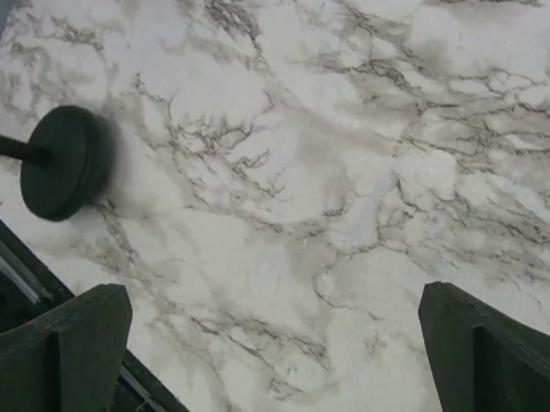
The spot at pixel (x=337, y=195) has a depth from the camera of 36.8 cm.
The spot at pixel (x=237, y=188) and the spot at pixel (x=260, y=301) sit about 9.1 cm from each other.
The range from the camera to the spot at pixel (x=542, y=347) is 8.9 cm.
